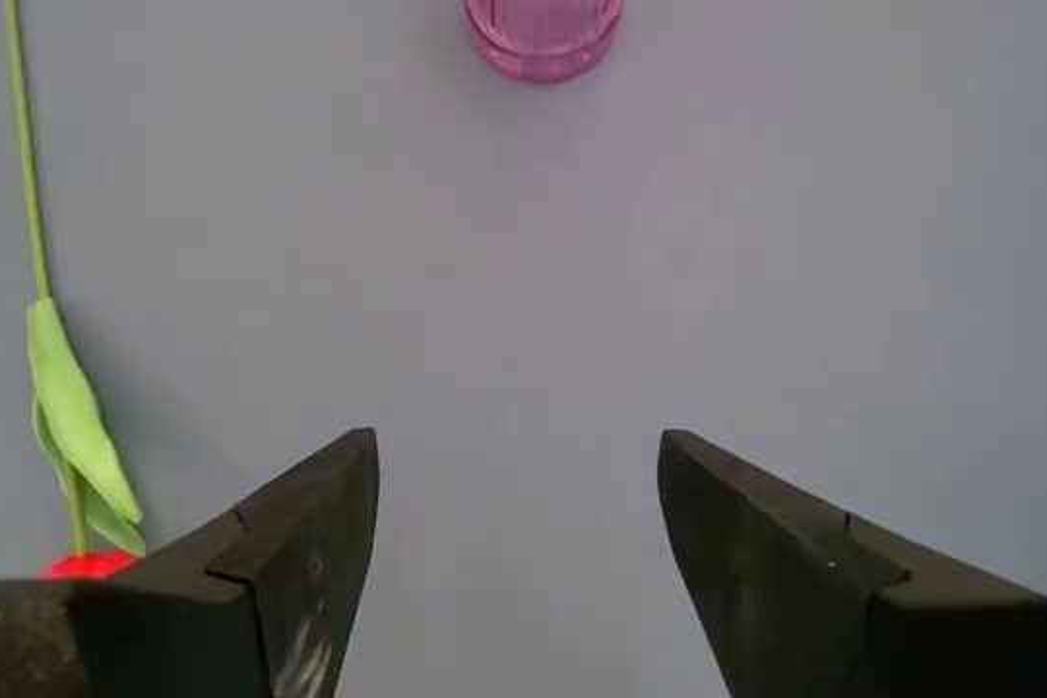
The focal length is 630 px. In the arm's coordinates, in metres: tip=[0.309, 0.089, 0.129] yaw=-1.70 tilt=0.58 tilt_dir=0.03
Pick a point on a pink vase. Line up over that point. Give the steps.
Pink vase: pixel (539, 37)
Going straight down, the gripper lands at: (526, 473)
Gap right in the picture: about 0.007 m
Gap up in the picture: about 0.158 m
Picture right, in the arm's axes = (cos(yaw), sin(yaw)) = (cos(-1.70), sin(-1.70)) = (-0.129, -0.992)
Picture up, in the arm's axes = (-sin(yaw), cos(yaw)) = (0.992, -0.129)
Move = gap right * picture right + gap up * picture up = 0.007 * (-0.129, -0.992) + 0.158 * (0.992, -0.129) = (0.156, -0.027) m
Target = tip + move = (0.309, 0.089) + (0.156, -0.027) = (0.465, 0.062) m
Length of the move = sqrt(0.156^2 + (-0.027)^2) = 0.158 m
Lined up before moving (within 0.02 m)? 0.158 >= 0.02, so no
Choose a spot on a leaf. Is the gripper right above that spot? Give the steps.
Leaf: pixel (61, 386)
Going straight down, the gripper lands at: (526, 473)
Gap right in the picture: about -0.171 m
Gap up in the picture: about 0.030 m
Picture right, in the arm's axes = (cos(yaw), sin(yaw)) = (cos(-1.70), sin(-1.70)) = (-0.129, -0.992)
Picture up, in the arm's axes = (-sin(yaw), cos(yaw)) = (0.992, -0.129)
Move = gap right * picture right + gap up * picture up = -0.171 * (-0.129, -0.992) + 0.030 * (0.992, -0.129) = (0.052, 0.166) m
Target = tip + move = (0.309, 0.089) + (0.052, 0.166) = (0.361, 0.255) m
Length of the move = sqrt(0.052^2 + 0.166^2) = 0.174 m
Lined up (within 0.02 m)? 0.174 >= 0.02, so no
